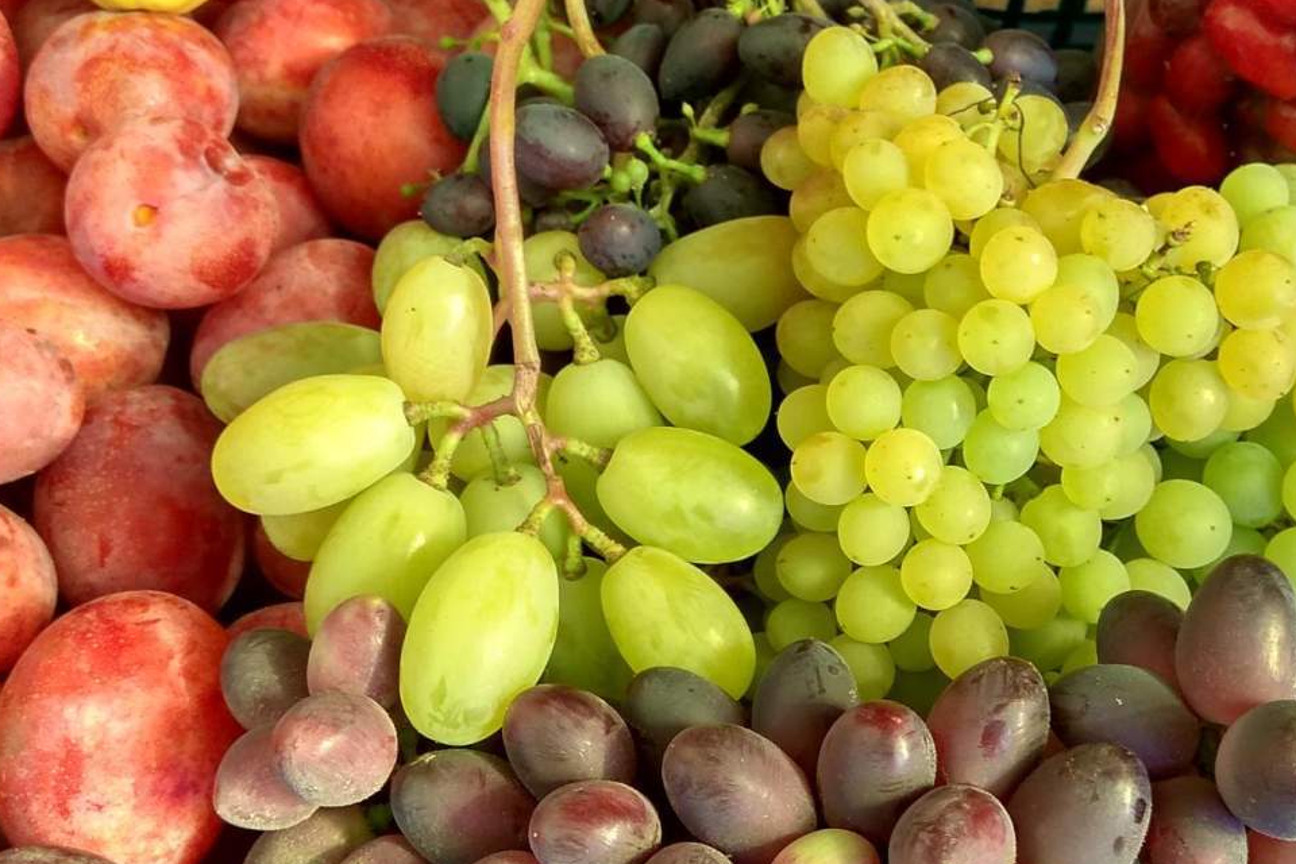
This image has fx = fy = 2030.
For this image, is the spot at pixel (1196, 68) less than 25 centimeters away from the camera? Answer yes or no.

no

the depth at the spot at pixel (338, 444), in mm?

346 millimeters

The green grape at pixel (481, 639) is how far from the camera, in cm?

32.0 centimeters

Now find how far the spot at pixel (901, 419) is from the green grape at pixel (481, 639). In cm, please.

8.1 centimeters

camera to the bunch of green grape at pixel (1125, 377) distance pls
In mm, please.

343 millimeters

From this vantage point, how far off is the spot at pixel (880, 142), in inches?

13.8 inches

